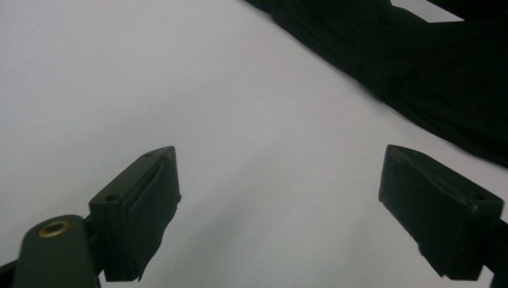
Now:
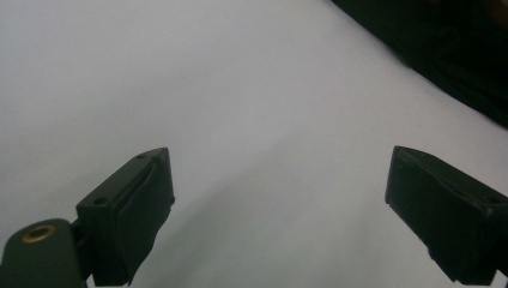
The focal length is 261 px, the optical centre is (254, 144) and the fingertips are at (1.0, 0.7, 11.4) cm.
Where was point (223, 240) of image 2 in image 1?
out of view
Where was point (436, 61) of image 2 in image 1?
[406, 94]
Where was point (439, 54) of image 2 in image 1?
[406, 90]
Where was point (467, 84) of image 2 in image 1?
[435, 115]
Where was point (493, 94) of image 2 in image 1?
[459, 124]
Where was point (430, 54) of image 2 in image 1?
[400, 88]
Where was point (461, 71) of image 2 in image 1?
[429, 103]
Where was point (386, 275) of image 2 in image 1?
out of view
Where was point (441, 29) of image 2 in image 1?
[405, 67]
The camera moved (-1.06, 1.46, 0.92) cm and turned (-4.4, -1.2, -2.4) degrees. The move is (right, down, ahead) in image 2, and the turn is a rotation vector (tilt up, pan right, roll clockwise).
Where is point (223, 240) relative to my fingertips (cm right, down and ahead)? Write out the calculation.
Same point in image 1: out of view, so can't triangulate
Depth ≈ 12.8 cm
Right of the camera = (x − centre x) × depth ÷ focal length = (223 − 254) × 12.8 ÷ 261 = -1.5 cm
Down from the camera = (y − centre y) × depth ÷ focal length = (240 − 144) × 12.8 ÷ 261 = 4.7 cm
From the fingertips = (right, down, depth) − fingertips = (-1.5, 4.7, 12.8) − (1.0, 0.7, 11.4) = (-2.5, 4.0, 1.4) cm
Between the fingers? no
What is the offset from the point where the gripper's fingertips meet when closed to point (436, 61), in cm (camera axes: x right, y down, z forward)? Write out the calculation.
Same point in image 1: (406, 94)
Lens distortion: small
Without the rotation = (406, 94) rotated by (4.4, 1.2, 2.4) degrees = (419, 79)
Parallax in y = 79 − 61 = 18 px
Pixels from centre = 79 − 144 = -65 px
Depth = (focal length × move down − pixels from centre × move ahead) ÷ parallax = (261 × 1.46 − (-65) × 0.92) ÷ 18 = (381.06 − (-59.8)) ÷ 18 = 440.86 ÷ 18 = 24.5 cm
Right of the camera ≈ 17.3 cm
Down from the camera ≈ -7.8 cm
From the fingertips = (right, down, depth) − fingertips = (17.3, -7.8, 24.5) − (1.0, 0.7, 11.4) = (16.3, -8.5, 13.1) cm
Between the fingers? no
